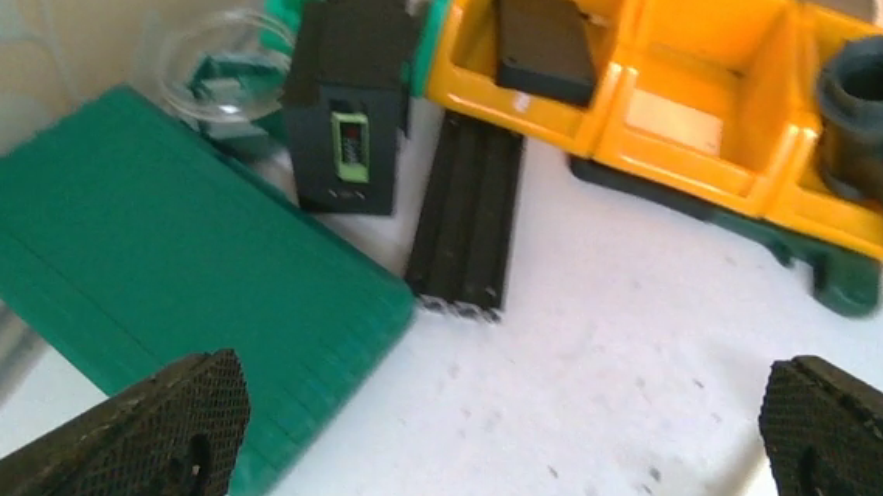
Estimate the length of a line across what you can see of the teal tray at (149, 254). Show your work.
Real span ≈ 12.5 cm
Edges: (92, 380), (256, 178)
Apparent span = √((256 − 92)² + (380 − 178)²) = 260 px
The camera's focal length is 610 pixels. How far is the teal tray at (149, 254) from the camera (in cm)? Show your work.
Depth = focal length × real span ÷ apparent span = 610 × 12.5 ÷ 260 = 29.3 cm
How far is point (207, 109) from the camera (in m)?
0.354
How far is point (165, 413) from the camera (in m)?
0.075
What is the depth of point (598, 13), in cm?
51.1
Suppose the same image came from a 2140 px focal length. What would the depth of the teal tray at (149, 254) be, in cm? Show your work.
Depth = focal length × real span ÷ apparent span = 2140 × 12.5 ÷ 260 = 102.9 cm
